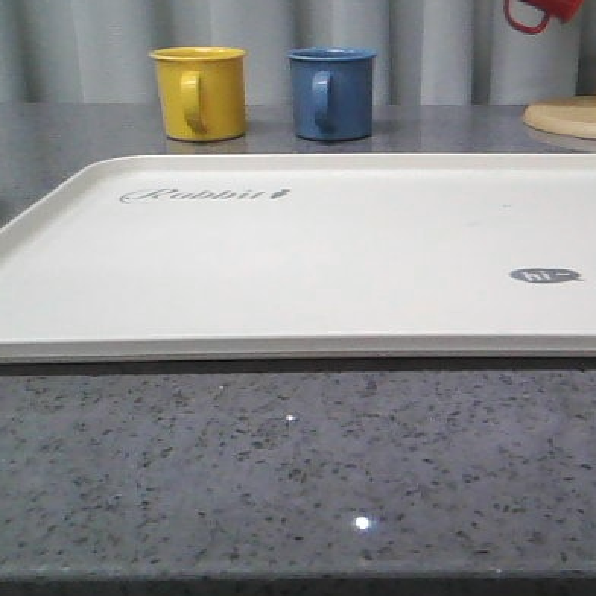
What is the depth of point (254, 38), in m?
0.750
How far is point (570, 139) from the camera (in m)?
0.630
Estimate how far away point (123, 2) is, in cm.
73.9
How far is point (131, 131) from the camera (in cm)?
78.5
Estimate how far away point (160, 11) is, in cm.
77.8
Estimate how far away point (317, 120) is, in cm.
59.2
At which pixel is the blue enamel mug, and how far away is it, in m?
(333, 87), 0.591 m
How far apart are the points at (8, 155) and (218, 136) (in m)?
0.326
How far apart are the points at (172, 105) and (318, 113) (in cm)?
12.0
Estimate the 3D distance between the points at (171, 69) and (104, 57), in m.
0.211
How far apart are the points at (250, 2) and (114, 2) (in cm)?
13.3
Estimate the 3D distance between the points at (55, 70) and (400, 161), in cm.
52.0
